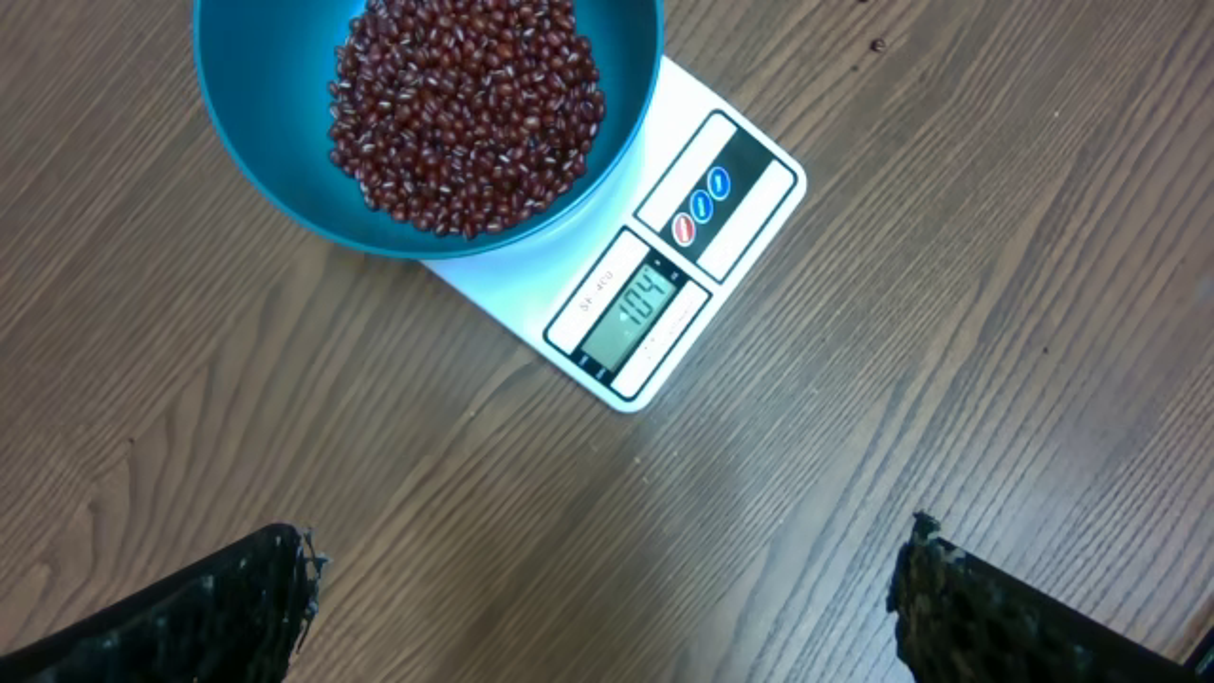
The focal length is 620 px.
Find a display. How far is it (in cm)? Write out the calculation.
Pixel: (634, 312)
Edges: (596, 361), (661, 277)
Apparent size = sqrt((661 - 596)^2 + (361 - 277)^2) = 106 px
Real size: about 5.2 cm
Depth = focal length * real size / apparent size = 620 * 5.2 / 106 = 30.4 cm
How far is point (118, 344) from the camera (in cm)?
31.4
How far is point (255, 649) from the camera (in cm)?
8.4
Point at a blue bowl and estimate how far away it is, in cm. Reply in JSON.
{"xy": [268, 40], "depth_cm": 24.9}
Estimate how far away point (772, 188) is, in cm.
30.4
